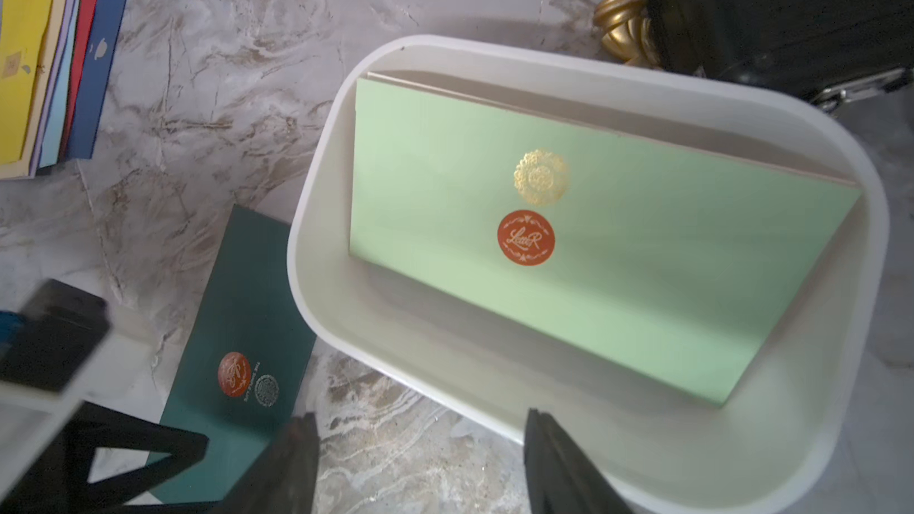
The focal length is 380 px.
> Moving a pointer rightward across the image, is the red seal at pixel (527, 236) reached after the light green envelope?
No
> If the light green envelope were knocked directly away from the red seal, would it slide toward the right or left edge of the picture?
Right
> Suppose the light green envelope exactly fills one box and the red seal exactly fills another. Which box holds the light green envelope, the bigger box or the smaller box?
The bigger box
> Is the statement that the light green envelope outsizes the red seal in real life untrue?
No
